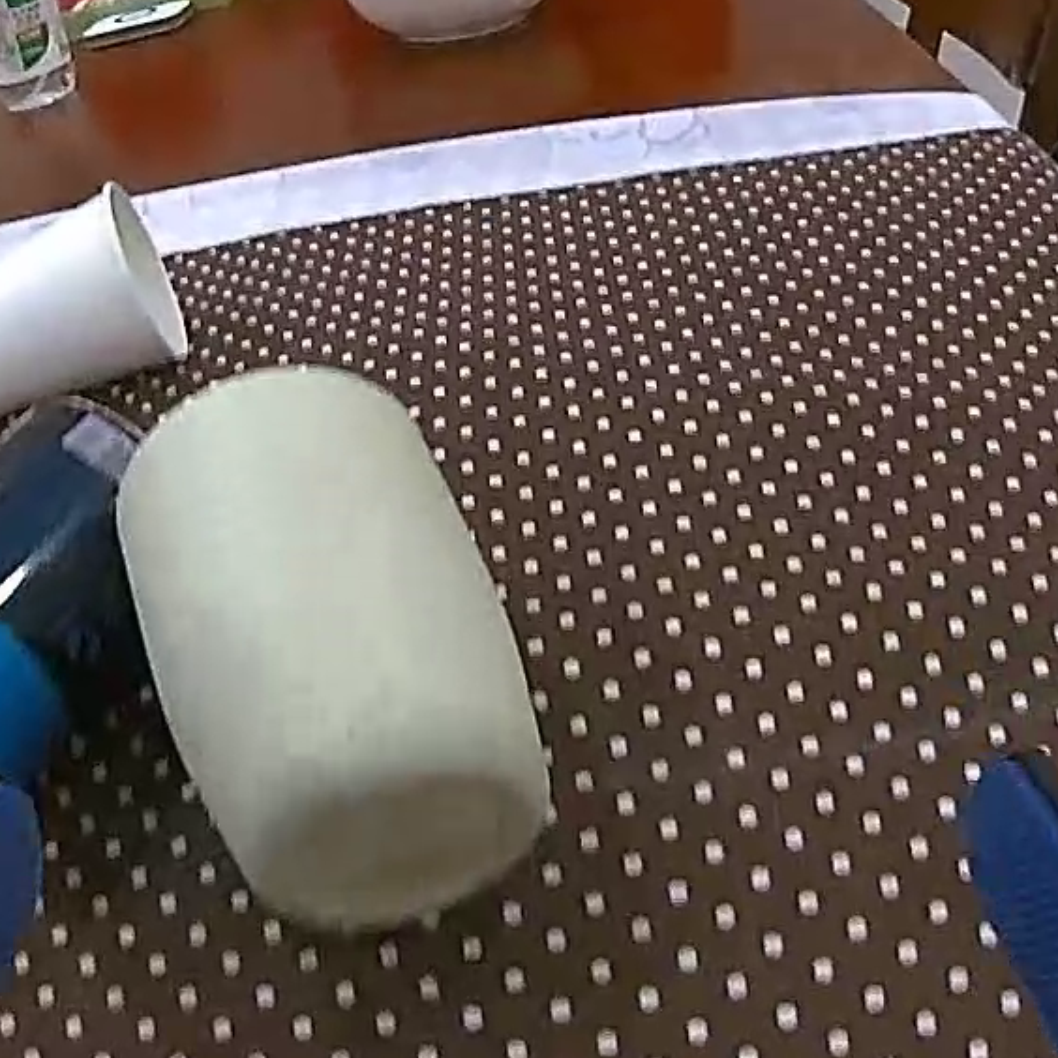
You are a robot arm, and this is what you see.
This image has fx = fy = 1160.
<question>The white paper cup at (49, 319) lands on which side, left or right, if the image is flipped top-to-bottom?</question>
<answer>left</answer>
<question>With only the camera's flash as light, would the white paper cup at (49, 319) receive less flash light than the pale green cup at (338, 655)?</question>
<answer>yes</answer>
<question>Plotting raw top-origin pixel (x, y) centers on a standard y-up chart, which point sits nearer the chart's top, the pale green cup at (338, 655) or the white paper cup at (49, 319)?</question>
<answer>the pale green cup</answer>
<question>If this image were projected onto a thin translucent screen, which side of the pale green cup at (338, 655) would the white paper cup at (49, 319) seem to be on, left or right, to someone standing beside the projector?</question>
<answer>left</answer>
